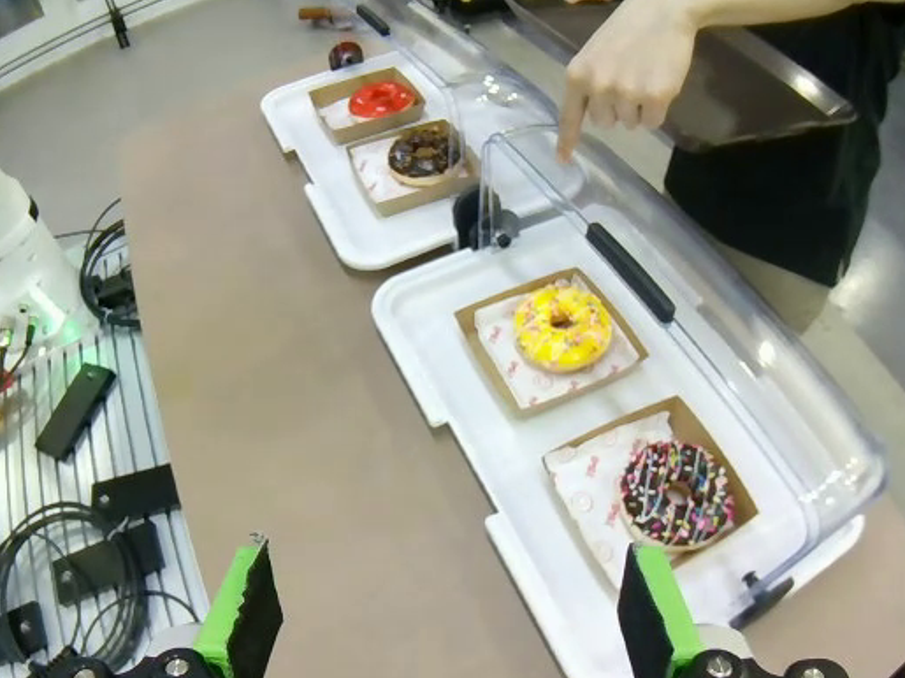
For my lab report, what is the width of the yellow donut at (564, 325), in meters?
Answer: 0.091
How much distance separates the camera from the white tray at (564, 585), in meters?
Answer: 0.480
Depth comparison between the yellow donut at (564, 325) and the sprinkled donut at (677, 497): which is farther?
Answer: yellow donut
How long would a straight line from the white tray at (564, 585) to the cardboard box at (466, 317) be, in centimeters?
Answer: 28.0
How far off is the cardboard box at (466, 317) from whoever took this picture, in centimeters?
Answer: 62.8
